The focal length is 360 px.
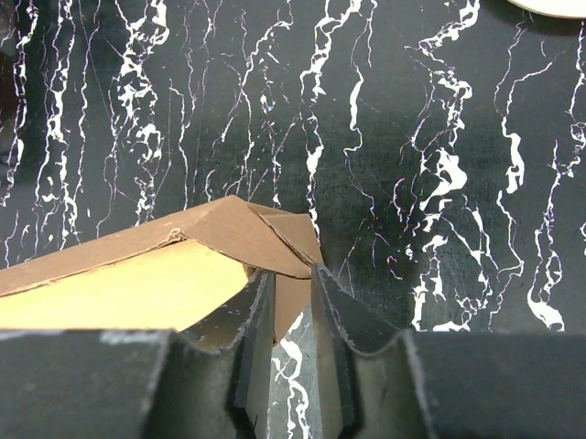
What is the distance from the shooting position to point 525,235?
11.86 inches

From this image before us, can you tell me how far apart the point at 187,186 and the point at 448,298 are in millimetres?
278

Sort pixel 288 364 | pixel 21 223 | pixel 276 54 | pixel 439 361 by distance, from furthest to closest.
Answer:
1. pixel 21 223
2. pixel 276 54
3. pixel 288 364
4. pixel 439 361

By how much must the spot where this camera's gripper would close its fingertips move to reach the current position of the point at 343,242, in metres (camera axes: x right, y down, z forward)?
(0.046, -0.001, 0.187)

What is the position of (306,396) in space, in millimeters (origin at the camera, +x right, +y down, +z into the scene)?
(9, 162, 335)

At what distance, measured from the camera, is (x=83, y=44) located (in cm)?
42.5

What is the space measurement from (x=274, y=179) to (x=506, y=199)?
211mm

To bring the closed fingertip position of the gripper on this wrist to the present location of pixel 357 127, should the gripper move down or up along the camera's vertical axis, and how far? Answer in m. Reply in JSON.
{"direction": "up", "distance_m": 0.111}

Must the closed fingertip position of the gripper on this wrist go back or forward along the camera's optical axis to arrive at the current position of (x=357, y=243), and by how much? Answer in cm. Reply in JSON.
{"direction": "forward", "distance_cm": 18.4}

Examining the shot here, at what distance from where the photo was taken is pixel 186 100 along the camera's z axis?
1.268 feet

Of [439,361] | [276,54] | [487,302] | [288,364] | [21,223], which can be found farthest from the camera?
[21,223]

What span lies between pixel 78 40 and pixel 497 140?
1.567 ft

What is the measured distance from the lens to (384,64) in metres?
0.34

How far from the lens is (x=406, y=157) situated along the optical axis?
12.93 inches

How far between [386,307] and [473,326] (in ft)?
0.24

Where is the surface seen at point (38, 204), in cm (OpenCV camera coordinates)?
(-30.8, -2.3, 42.3)

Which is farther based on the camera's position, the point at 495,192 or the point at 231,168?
the point at 231,168

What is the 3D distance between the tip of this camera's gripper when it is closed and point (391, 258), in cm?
19.7

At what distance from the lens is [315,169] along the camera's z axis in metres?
0.35

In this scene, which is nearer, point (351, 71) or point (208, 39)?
point (351, 71)

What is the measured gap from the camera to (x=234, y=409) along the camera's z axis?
0.06 metres

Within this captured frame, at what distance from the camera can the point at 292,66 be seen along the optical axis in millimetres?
361

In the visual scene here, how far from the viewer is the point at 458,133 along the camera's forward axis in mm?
320

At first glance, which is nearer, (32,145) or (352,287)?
(352,287)

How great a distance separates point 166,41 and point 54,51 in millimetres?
155

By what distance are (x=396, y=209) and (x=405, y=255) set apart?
0.04 meters

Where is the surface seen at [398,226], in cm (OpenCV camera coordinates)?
(9.3, 0.3, 32.6)
